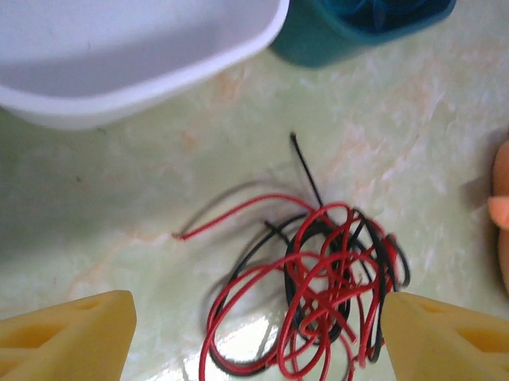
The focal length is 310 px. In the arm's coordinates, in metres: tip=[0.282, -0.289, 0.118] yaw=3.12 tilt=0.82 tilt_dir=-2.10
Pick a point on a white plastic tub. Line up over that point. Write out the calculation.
White plastic tub: pixel (85, 63)
Going straight down, the gripper lands at: (179, 267)
Gap right in the image: about -0.060 m
Gap up in the image: about 0.111 m
Image right, in the arm's axes = (cos(yaw), sin(yaw)) = (cos(3.12), sin(3.12)) = (-1.000, 0.022)
Image up, in the arm's axes = (-sin(yaw), cos(yaw)) = (-0.022, -1.000)
Move = gap right * image right + gap up * image up = -0.060 * (-1.000, 0.022) + 0.111 * (-0.022, -1.000) = (0.058, -0.112) m
Target = tip + move = (0.282, -0.289) + (0.058, -0.112) = (0.340, -0.401) m
Length of the move = sqrt(0.058^2 + (-0.112)^2) = 0.126 m
Lined up to begin with (within 0.02 m)? 0.126 >= 0.02, so no
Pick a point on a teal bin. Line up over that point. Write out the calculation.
Teal bin: pixel (320, 35)
Going straight down, the gripper lands at: (179, 267)
Gap right in the image: about 0.064 m
Gap up in the image: about 0.139 m
Image right, in the arm's axes = (cos(yaw), sin(yaw)) = (cos(3.12), sin(3.12)) = (-1.000, 0.022)
Image up, in the arm's axes = (-sin(yaw), cos(yaw)) = (-0.022, -1.000)
Move = gap right * image right + gap up * image up = 0.064 * (-1.000, 0.022) + 0.139 * (-0.022, -1.000) = (-0.067, -0.138) m
Target = tip + move = (0.282, -0.289) + (-0.067, -0.138) = (0.215, -0.427) m
Length of the move = sqrt((-0.067)^2 + (-0.138)^2) = 0.153 m
Lined up to begin with (within 0.02 m)? 0.153 >= 0.02, so no
